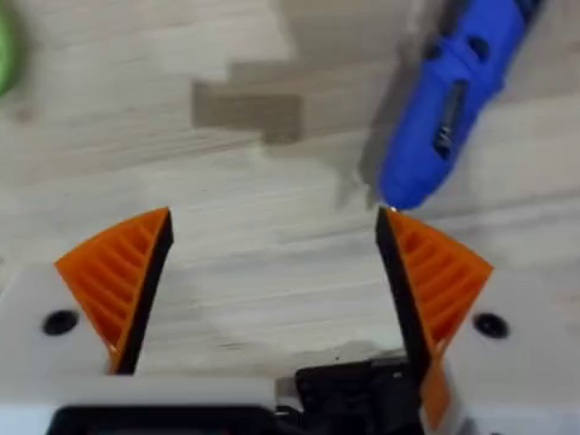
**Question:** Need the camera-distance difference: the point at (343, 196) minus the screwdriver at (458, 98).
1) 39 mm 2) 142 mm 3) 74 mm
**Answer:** 3

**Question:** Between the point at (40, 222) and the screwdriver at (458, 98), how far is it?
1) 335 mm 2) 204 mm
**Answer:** 1

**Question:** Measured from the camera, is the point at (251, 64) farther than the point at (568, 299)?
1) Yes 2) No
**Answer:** 2

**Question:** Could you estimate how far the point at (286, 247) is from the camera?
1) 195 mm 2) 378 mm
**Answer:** 2

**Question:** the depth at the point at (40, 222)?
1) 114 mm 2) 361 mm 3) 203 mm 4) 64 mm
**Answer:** 2

